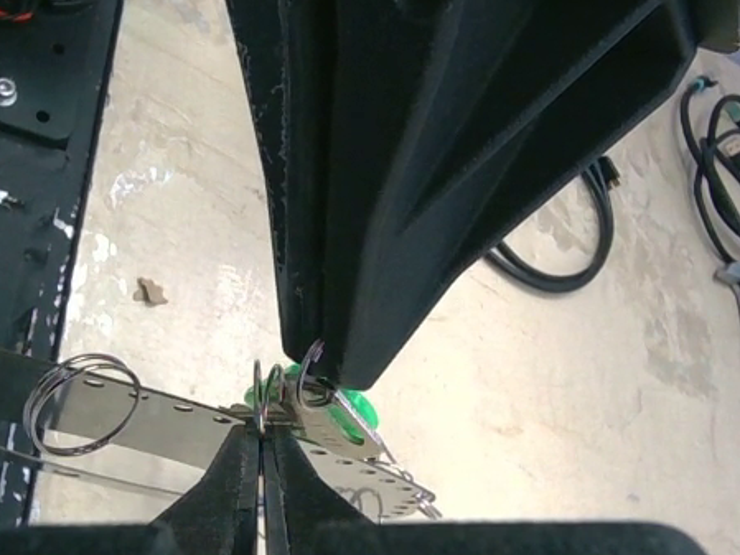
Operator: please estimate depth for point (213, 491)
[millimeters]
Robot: 94
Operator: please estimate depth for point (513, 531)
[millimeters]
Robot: 36
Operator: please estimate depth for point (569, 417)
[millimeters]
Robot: 469
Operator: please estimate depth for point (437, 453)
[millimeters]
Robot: 397
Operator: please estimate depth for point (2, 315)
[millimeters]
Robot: 282
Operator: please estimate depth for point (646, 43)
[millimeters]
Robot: 119
